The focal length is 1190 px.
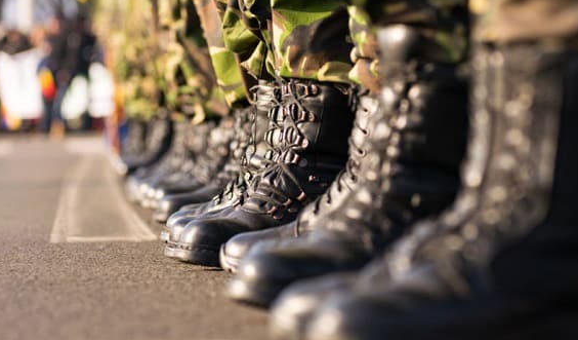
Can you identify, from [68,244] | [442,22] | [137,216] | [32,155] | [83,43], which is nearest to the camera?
[442,22]

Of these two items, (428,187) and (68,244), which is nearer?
(428,187)

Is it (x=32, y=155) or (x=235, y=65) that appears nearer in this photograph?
(x=235, y=65)

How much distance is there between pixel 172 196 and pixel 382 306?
9.21 feet

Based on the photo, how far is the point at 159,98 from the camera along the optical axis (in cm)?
761

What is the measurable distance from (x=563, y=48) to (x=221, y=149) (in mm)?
3093

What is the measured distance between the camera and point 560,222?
177 cm

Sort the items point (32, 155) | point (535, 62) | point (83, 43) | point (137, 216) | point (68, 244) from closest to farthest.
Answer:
point (535, 62) → point (68, 244) → point (137, 216) → point (32, 155) → point (83, 43)

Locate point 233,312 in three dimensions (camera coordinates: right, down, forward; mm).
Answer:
(-108, 276, 2303)

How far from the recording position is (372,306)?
5.55 feet

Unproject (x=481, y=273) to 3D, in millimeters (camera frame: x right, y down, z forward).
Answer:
(281, 151, 1734)

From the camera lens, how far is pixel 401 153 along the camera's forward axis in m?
2.17

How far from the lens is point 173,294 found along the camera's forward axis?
8.45 feet

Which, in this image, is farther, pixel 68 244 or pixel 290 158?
pixel 68 244

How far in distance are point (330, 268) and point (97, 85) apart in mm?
18304

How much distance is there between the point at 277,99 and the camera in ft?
10.2

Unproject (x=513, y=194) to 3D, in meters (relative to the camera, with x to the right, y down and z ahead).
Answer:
(0.34, 0.04, 1.79)

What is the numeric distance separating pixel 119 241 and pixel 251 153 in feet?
2.44

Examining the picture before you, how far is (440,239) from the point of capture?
1.79 metres

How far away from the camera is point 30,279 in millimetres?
2879

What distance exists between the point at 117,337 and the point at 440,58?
768 millimetres

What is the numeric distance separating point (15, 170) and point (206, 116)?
15.4 ft

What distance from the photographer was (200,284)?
2.72 m
